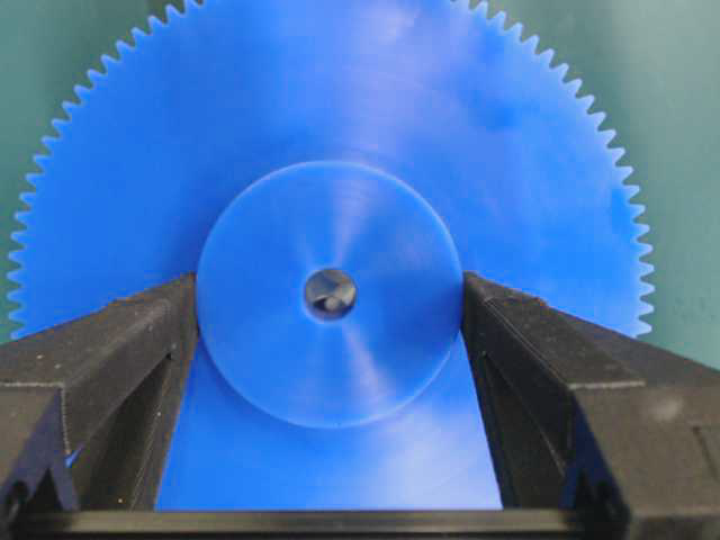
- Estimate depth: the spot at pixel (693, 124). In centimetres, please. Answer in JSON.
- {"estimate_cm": 23.1}
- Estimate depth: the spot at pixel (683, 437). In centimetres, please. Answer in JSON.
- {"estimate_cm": 8.8}
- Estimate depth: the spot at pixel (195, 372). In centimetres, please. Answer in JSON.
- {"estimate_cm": 17.7}
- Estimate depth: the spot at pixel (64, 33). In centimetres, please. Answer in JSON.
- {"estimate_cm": 26.5}
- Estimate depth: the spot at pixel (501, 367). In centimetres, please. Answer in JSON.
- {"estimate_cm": 12.8}
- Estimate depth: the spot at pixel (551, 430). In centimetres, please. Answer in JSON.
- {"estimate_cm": 10.3}
